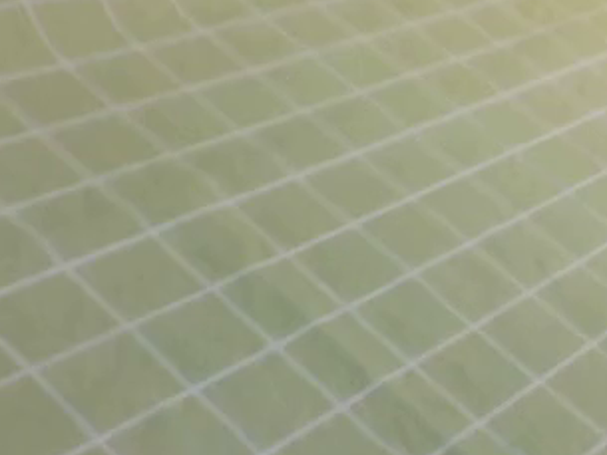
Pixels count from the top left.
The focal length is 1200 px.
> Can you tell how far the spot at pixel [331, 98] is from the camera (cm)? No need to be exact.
71
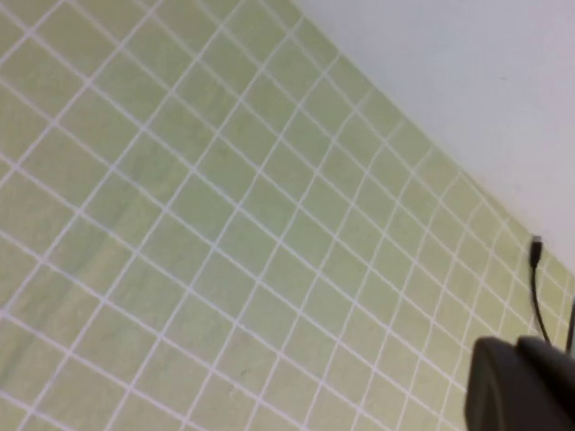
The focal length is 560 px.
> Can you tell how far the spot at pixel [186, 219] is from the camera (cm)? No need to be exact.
42
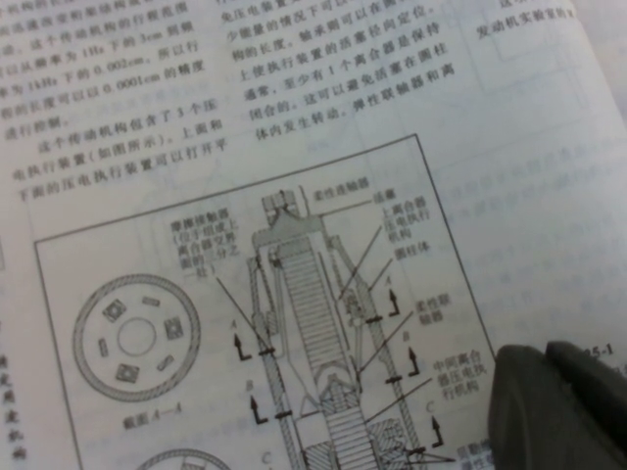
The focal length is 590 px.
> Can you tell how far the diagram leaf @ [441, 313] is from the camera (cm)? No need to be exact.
13
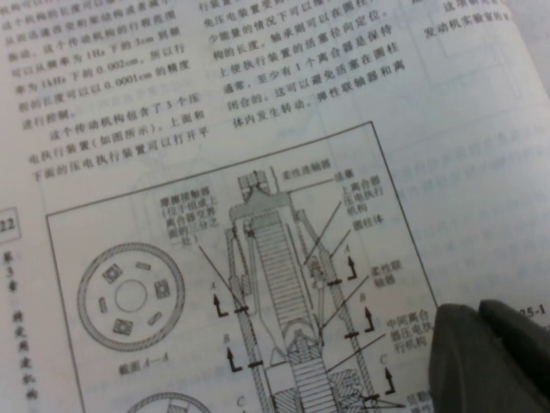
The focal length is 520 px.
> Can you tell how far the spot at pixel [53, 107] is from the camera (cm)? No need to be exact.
14
